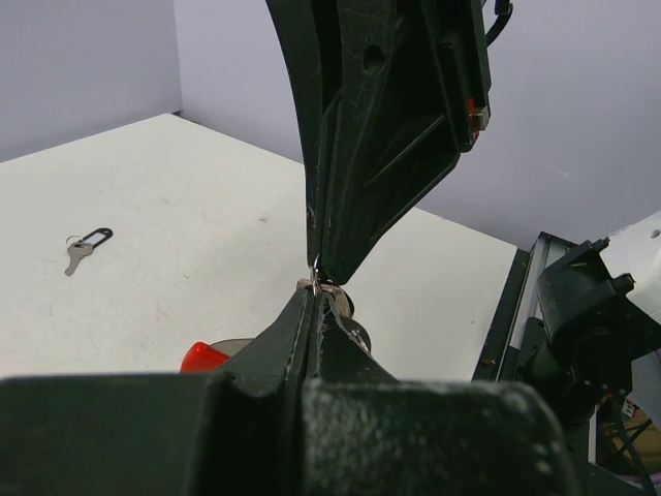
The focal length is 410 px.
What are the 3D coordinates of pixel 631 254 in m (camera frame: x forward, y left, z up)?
(0.279, -0.211, -0.001)

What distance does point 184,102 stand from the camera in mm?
849

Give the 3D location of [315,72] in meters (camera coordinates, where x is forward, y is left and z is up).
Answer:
(0.147, 0.005, 0.065)

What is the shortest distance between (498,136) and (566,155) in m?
0.092

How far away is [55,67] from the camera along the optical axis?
1.991 feet

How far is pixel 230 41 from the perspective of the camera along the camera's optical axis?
0.719 metres

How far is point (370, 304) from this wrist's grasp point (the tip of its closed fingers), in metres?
0.311

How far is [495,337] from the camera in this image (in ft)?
1.442

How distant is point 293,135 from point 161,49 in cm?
29.8

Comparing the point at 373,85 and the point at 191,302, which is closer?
the point at 373,85

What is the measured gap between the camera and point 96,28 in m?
0.636

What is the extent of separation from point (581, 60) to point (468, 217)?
0.258 m

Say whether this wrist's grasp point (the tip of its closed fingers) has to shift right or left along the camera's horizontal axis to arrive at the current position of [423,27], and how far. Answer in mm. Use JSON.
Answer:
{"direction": "right", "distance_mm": 37}

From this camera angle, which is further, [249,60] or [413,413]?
[249,60]

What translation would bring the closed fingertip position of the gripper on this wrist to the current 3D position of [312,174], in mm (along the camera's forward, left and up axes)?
(7, 1, 47)

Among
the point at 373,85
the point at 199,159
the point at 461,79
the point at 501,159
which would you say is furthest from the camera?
the point at 199,159

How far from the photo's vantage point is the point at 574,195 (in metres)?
0.563

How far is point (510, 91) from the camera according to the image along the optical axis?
1.768 ft

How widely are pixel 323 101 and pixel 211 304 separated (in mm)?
320

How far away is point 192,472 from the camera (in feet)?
0.104

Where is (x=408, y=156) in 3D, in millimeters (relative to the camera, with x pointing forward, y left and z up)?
(167, -33, 39)

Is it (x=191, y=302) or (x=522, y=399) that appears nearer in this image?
(x=522, y=399)

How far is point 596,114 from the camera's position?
19.84 inches

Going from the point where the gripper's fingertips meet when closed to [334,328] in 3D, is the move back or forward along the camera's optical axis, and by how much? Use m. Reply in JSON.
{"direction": "back", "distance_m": 0.044}

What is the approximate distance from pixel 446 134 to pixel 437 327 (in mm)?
310

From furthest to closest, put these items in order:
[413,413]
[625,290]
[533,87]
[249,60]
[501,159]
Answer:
[249,60] → [501,159] → [533,87] → [625,290] → [413,413]

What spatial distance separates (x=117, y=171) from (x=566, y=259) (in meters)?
0.599
